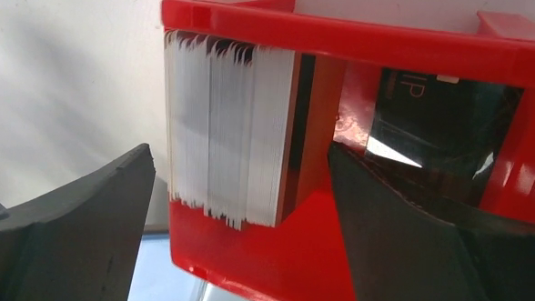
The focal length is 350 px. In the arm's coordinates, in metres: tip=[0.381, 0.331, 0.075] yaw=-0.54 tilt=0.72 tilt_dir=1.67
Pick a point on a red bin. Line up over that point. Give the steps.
Red bin: at (362, 35)
Going straight down, the gripper lands at: (245, 146)
Gap right in the picture: about 0.049 m
Gap up in the picture: about 0.053 m
Picture right, in the arm's axes = (cos(yaw), sin(yaw)) = (cos(-0.54), sin(-0.54)) = (0.858, -0.514)
Picture up, in the arm's axes = (-sin(yaw), cos(yaw)) = (0.514, 0.858)
Move = gap right * picture right + gap up * picture up = 0.049 * (0.858, -0.514) + 0.053 * (0.514, 0.858) = (0.069, 0.020) m
Target = tip + move = (0.381, 0.331) + (0.069, 0.020) = (0.450, 0.351) m
Distance to move = sqrt(0.069^2 + 0.020^2) = 0.072 m
Lined up before the move (within 0.02 m)? 0.072 >= 0.02, so no
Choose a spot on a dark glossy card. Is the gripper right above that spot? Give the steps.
Dark glossy card: at (435, 122)
Going straight down, the gripper lands at: (245, 146)
Gap right in the picture: about 0.071 m
Gap up in the picture: about 0.012 m
Picture right, in the arm's axes = (cos(yaw), sin(yaw)) = (cos(-0.54), sin(-0.54)) = (0.858, -0.514)
Picture up, in the arm's axes = (-sin(yaw), cos(yaw)) = (0.514, 0.858)
Move = gap right * picture right + gap up * picture up = 0.071 * (0.858, -0.514) + 0.012 * (0.514, 0.858) = (0.067, -0.026) m
Target = tip + move = (0.381, 0.331) + (0.067, -0.026) = (0.448, 0.305) m
Distance to move = sqrt(0.067^2 + (-0.026)^2) = 0.072 m
Lined up (within 0.02 m)? 0.072 >= 0.02, so no
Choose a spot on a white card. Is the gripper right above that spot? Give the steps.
White card: at (227, 132)
Going straight down, the gripper lands at: (245, 146)
Gap right in the picture: about -0.009 m
Gap up in the picture: about 0.005 m
Picture right, in the arm's axes = (cos(yaw), sin(yaw)) = (cos(-0.54), sin(-0.54)) = (0.858, -0.514)
Picture up, in the arm's axes = (-sin(yaw), cos(yaw)) = (0.514, 0.858)
Move = gap right * picture right + gap up * picture up = -0.009 * (0.858, -0.514) + 0.005 * (0.514, 0.858) = (-0.005, 0.009) m
Target = tip + move = (0.381, 0.331) + (-0.005, 0.009) = (0.376, 0.340) m
Distance to move = sqrt((-0.005)^2 + 0.009^2) = 0.010 m
Lined up (within 0.02 m)? 0.010 < 0.02, so yes
